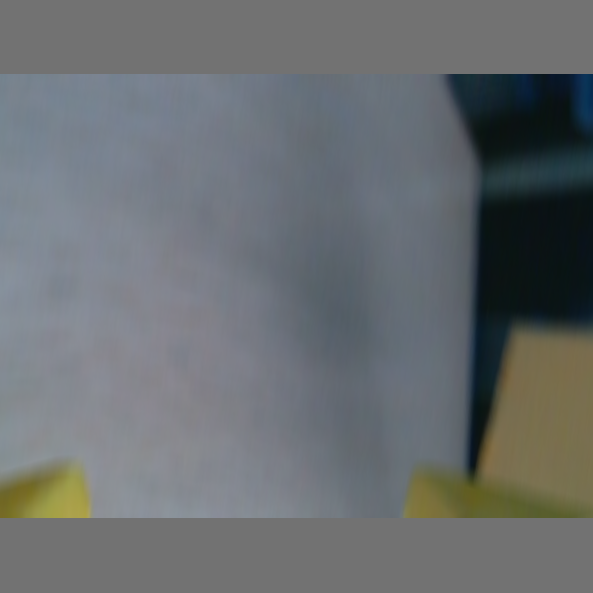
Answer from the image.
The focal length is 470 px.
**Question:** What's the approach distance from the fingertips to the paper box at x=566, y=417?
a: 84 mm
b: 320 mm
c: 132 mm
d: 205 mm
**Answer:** c

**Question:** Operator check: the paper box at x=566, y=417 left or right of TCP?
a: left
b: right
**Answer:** b

